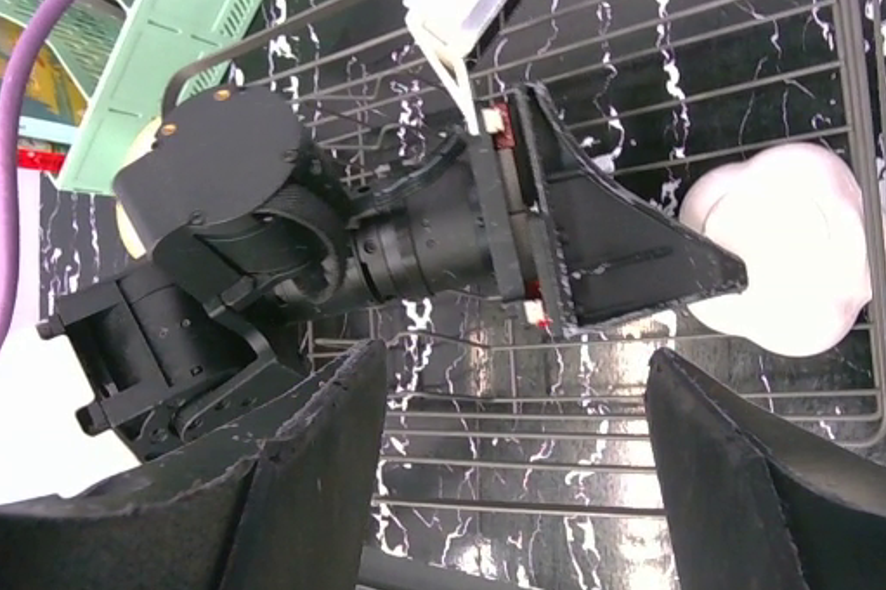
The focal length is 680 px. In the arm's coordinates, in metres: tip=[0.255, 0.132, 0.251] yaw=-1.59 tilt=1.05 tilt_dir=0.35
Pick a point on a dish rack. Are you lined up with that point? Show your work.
Dish rack: pixel (703, 42)
Spot straight below the gripper: (762, 338)
Gap right in the image ~ -0.023 m
Gap up in the image ~ 0.160 m
Image right, in the arm's axes = (cos(yaw), sin(yaw)) = (cos(-1.59), sin(-1.59)) = (-0.019, -1.000)
Image up, in the arm's axes = (-sin(yaw), cos(yaw)) = (1.000, -0.019)
Move = gap right * image right + gap up * image up = -0.023 * (-0.019, -1.000) + 0.160 * (1.000, -0.019) = (0.160, 0.020) m
Target = tip + move = (0.255, 0.132) + (0.160, 0.020) = (0.415, 0.152) m
Length of the move = sqrt(0.160**2 + 0.020**2) = 0.161 m
Lined up (within 0.02 m)? 0.161 >= 0.02, so no
